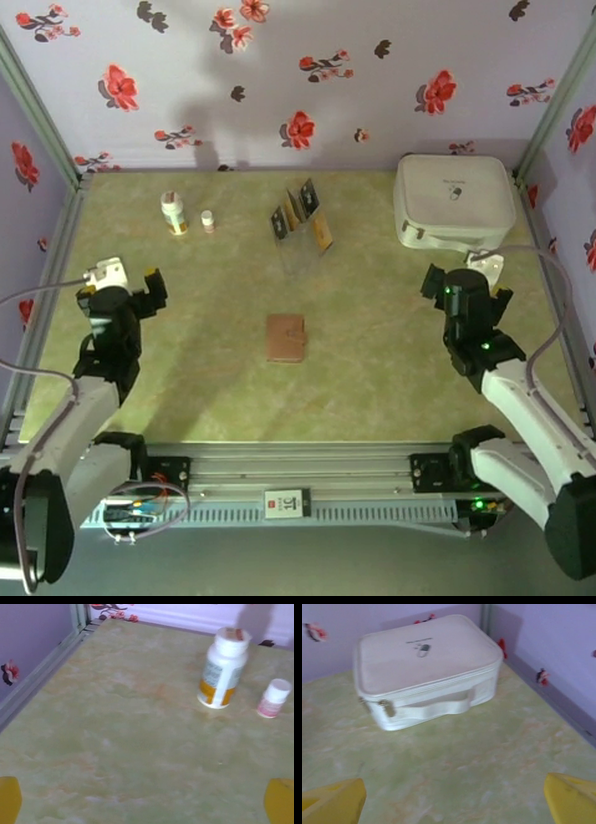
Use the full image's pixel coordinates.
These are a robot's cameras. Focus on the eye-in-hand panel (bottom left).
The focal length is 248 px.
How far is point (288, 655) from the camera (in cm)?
45.9
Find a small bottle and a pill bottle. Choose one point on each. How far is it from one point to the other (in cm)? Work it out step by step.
Small bottle: at (273, 698), depth ≈ 32.0 cm
Pill bottle: at (223, 666), depth ≈ 30.4 cm
Offset in the image plane ≈ 8.1 cm
Depth offset = 32.0 - 30.4 = 1.6 cm
Total distance = sqrt(offset in the image plane^2 + depth offset^2) = sqrt(8.1^2 + 1.6^2) = 8.3 cm
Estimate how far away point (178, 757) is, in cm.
29.5
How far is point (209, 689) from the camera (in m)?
0.336
